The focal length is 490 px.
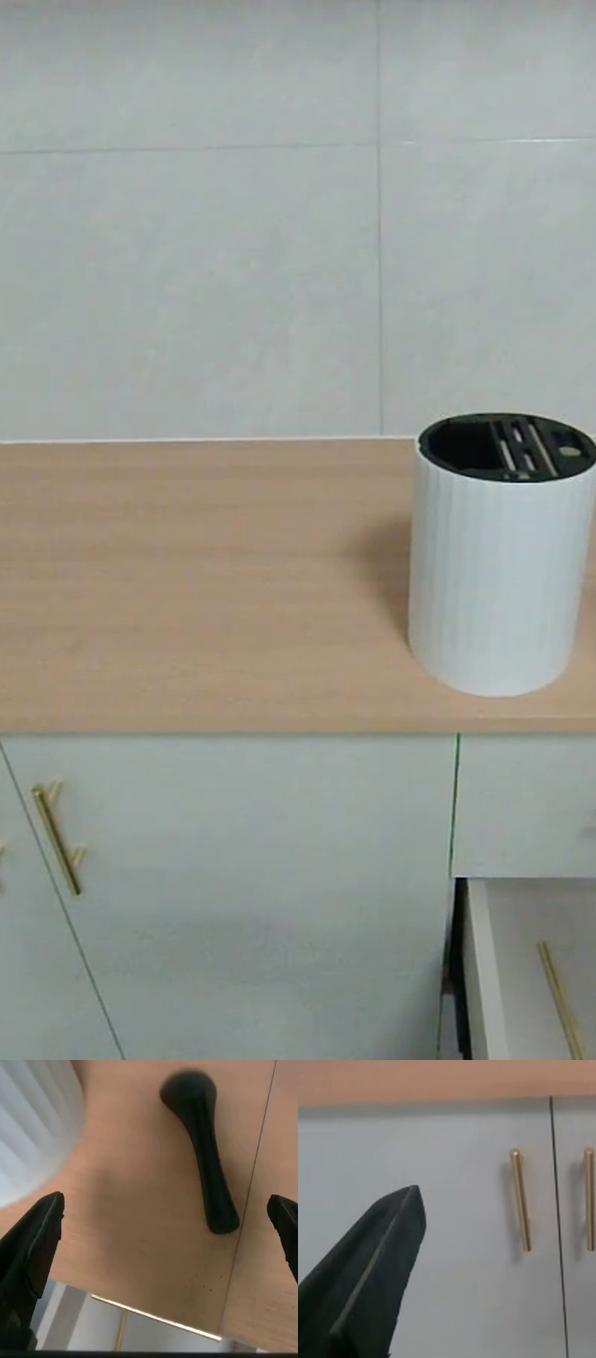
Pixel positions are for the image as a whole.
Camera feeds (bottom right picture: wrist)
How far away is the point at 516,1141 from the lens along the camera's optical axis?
0.549 meters

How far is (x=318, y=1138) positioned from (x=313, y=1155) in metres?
0.027

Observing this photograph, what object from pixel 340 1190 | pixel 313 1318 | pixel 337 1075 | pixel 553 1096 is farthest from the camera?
pixel 340 1190

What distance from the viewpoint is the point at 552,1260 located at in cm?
66.6

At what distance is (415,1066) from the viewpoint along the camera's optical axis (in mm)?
562

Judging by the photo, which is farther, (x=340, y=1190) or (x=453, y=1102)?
(x=340, y=1190)

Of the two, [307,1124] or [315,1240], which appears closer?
[307,1124]

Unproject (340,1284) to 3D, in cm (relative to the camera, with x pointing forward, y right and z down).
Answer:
(10.0, -1.9, 1.4)

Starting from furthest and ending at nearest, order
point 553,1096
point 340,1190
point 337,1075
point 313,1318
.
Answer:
point 340,1190
point 337,1075
point 553,1096
point 313,1318

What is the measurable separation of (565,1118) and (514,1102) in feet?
0.188

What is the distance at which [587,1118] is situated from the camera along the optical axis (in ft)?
1.681

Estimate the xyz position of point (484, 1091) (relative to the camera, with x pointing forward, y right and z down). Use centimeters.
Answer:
(50.4, 4.0, -11.9)

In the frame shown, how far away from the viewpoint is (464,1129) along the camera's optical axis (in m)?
0.552

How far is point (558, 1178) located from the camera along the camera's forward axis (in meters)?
0.572

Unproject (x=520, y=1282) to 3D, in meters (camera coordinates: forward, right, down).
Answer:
(0.706, 0.107, 0.107)

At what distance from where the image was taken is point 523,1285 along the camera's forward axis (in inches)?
27.86

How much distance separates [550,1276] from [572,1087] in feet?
0.998

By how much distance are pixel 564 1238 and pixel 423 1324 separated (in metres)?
0.290

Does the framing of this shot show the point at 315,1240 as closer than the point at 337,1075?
No

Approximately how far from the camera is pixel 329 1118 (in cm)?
57.6

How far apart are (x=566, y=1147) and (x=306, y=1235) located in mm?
368

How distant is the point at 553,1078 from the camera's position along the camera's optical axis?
48.6 centimetres

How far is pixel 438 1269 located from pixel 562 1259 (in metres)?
0.176
